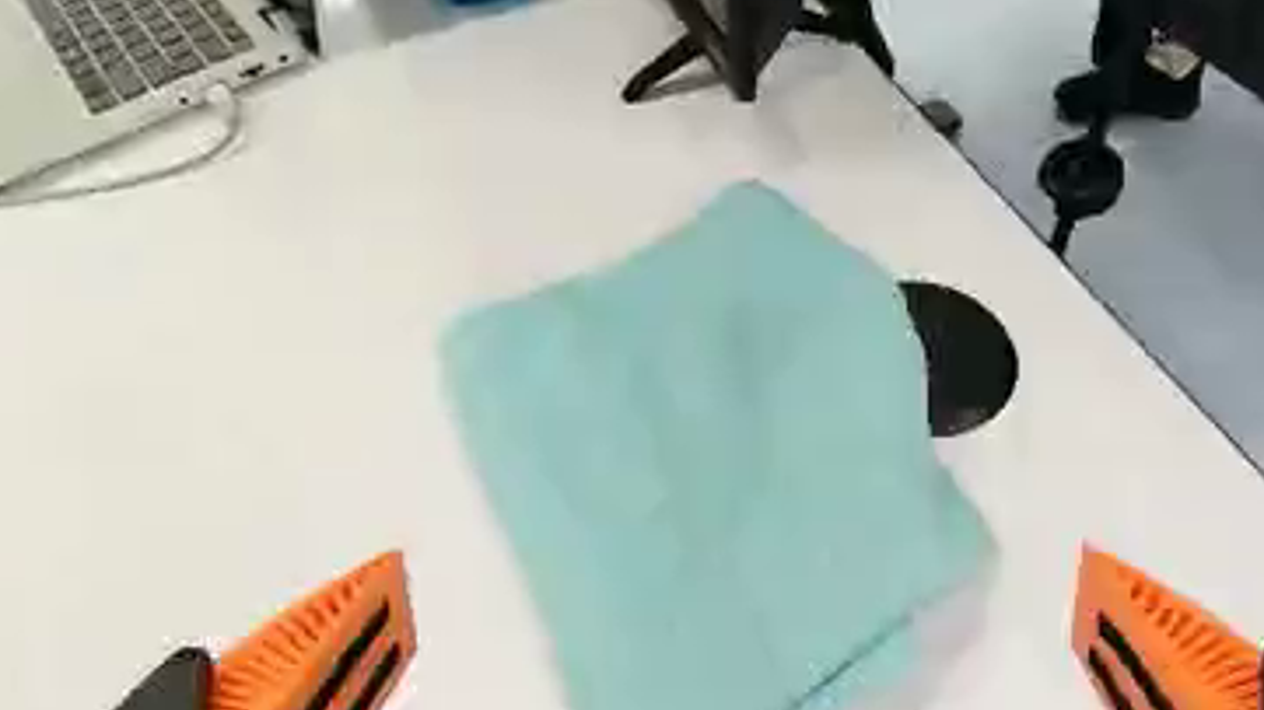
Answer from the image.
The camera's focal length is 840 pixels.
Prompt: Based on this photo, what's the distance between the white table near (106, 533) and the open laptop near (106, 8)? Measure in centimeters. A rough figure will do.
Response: 41

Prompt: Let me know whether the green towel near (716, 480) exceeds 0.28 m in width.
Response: no

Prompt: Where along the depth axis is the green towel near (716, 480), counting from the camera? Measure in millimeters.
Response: 336

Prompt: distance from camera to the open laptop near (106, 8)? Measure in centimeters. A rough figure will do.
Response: 55

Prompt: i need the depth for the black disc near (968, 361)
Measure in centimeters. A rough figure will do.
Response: 39

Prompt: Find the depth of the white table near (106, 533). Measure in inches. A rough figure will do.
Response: 14

